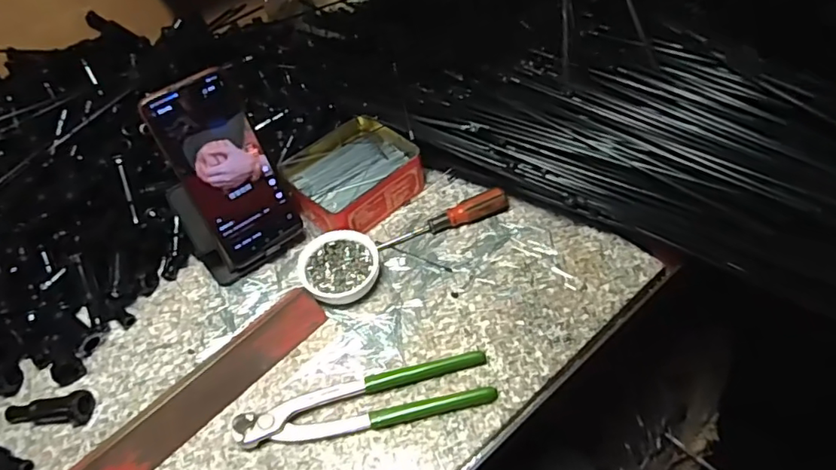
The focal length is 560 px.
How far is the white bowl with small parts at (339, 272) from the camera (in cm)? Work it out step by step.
Edge pixels: (296, 267), (380, 267)
Physical size across the line of sight ≈ 7.7 cm
Size in pixels = 380 - 296 = 84 px
Distance = focal length · physical size / size in pixels = 560 · 7.7 / 84 = 51.3 cm
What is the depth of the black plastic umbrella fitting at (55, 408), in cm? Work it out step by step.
Edge pixels: (7, 421), (95, 400)
Physical size across the line of sight ≈ 7.3 cm
Size in pixels = √((95 - 7)² + (421 - 400)²) = 90 px
Distance = focal length · physical size / size in pixels = 560 · 7.3 / 90 = 45.4 cm
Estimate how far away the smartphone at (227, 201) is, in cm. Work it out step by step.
Edge pixels: (171, 84), (269, 254)
Physical size across the line of sight ≈ 17.3 cm
Size in pixels = √((269 - 171)² + (254 - 84)²) = 196 px
Distance = focal length · physical size / size in pixels = 560 · 17.3 / 196 = 49.4 cm
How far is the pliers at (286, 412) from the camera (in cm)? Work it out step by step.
Edge pixels: (232, 424), (485, 363)
Physical size across the line of sight ≈ 20.3 cm
Size in pixels = √((485 - 232)² + (424 - 363)²) = 260 px
Distance = focal length · physical size / size in pixels = 560 · 20.3 / 260 = 43.7 cm
